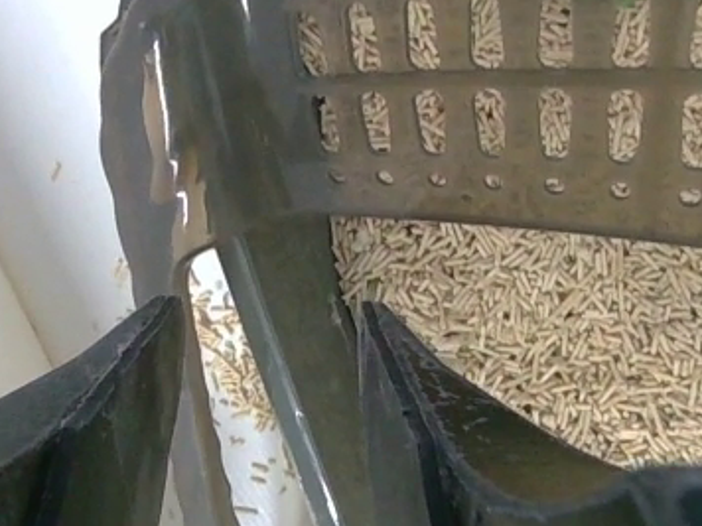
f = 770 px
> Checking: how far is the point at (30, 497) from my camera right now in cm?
Roughly 7.4 cm
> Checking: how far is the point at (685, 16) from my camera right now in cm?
Roughly 16.4 cm
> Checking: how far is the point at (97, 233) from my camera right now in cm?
Roughly 26.6 cm
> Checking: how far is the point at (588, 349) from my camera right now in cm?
Roughly 21.0 cm
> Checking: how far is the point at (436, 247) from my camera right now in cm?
Roughly 21.3 cm
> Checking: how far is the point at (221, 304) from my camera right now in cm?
Roughly 26.1 cm
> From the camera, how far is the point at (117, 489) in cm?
Roughly 10.1 cm
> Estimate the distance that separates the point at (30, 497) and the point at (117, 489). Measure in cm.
Roughly 2.8 cm
